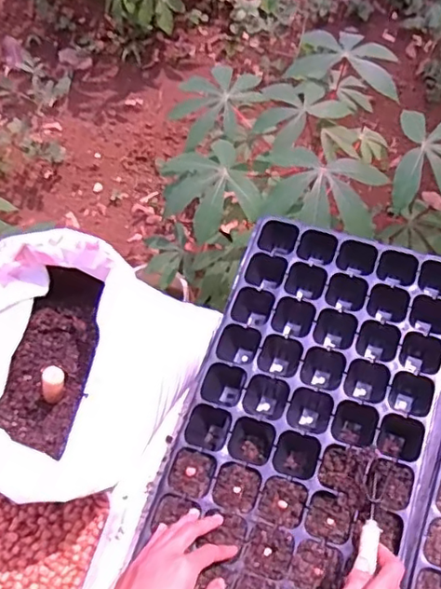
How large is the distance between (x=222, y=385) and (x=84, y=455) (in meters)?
0.219

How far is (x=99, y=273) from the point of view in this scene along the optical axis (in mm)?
601

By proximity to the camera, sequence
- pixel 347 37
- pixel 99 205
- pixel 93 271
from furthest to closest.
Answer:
pixel 99 205 > pixel 347 37 > pixel 93 271

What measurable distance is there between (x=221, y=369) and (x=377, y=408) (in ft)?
0.615

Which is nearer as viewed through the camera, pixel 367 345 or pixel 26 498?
pixel 26 498

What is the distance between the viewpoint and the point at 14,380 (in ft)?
2.004

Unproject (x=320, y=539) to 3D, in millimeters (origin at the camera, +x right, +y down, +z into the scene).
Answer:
(104, 255, 594)

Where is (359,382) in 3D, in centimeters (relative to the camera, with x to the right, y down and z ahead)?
(17.0, 10.8, 70.0)

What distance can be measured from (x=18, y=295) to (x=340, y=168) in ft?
1.695

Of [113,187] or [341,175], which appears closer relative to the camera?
[341,175]

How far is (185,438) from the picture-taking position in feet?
2.220

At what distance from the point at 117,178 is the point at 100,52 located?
483 mm

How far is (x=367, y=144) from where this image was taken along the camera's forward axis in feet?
4.052

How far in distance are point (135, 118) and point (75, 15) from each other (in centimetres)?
43.9

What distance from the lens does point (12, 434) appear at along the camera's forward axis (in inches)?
22.12

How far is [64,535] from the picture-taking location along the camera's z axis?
647mm

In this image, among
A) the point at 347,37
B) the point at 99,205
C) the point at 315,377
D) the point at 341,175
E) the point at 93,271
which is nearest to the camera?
the point at 93,271

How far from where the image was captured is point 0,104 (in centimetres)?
183.7

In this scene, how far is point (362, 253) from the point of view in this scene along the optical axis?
769mm

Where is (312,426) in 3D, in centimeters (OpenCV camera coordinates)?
(10.9, 15.6, 68.0)

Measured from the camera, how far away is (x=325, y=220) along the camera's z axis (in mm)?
876

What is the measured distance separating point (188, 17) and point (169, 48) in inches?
4.44
